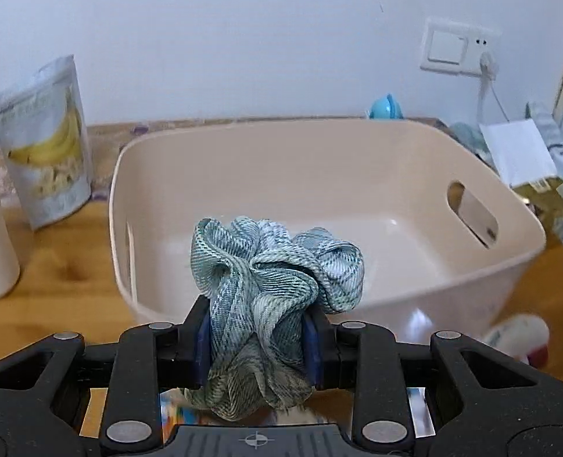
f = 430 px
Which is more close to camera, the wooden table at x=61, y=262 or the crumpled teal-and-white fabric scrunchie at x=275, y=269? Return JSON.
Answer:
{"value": "crumpled teal-and-white fabric scrunchie"}
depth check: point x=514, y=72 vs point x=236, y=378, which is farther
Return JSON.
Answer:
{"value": "point x=514, y=72"}
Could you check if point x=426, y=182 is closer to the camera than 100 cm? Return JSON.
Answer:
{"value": true}
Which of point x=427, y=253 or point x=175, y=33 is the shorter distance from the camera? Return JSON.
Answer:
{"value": "point x=427, y=253"}
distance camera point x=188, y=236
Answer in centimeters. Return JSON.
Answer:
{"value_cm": 39}
